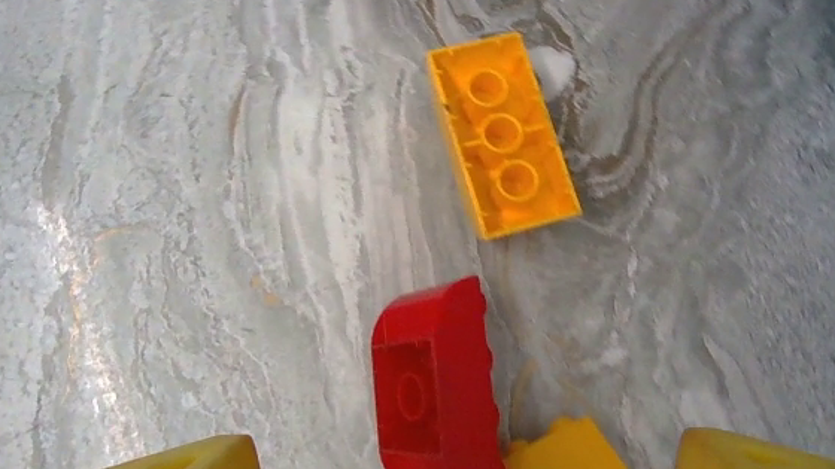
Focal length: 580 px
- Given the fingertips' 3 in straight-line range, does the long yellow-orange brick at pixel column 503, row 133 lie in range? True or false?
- False
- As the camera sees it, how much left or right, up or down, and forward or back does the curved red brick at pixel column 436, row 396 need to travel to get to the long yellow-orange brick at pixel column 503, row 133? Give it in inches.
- Right: 0.8 in / up: 3.1 in / forward: 0.9 in
